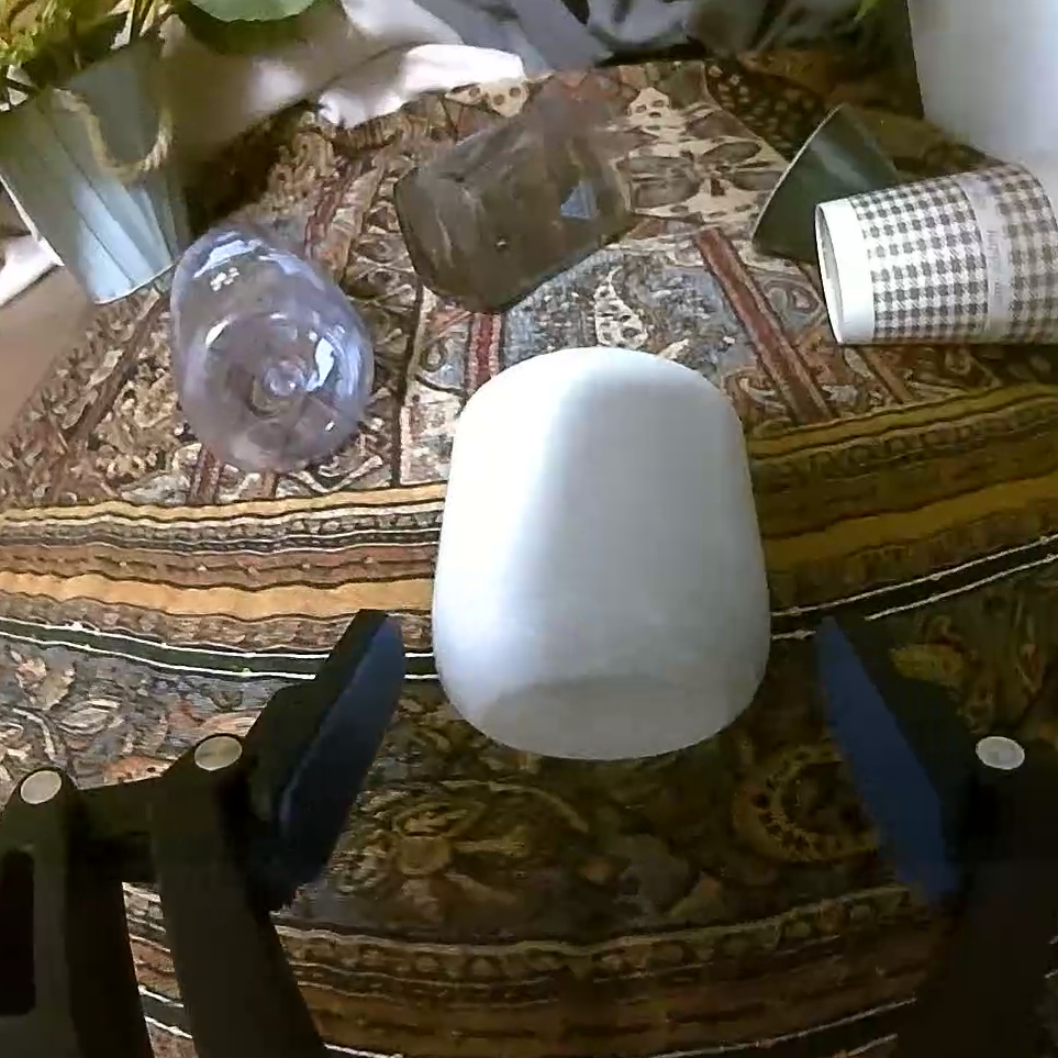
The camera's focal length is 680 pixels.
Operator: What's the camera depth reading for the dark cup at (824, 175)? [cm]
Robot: The dark cup at (824, 175) appears at a camera distance of 23 centimeters.
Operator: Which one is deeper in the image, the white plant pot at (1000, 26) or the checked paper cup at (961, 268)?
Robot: Between the checked paper cup at (961, 268) and the white plant pot at (1000, 26), the object deeper in the scene is the white plant pot.
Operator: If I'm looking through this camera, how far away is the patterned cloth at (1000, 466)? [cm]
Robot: Along the camera's viewing axis, the patterned cloth at (1000, 466) is 18 centimeters out.
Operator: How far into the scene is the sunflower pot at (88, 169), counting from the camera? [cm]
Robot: In camera coordinates, the sunflower pot at (88, 169) has a depth of 31 centimeters.
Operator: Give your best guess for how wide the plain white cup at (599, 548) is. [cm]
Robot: Measured across, the plain white cup at (599, 548) comes to 6 centimeters.
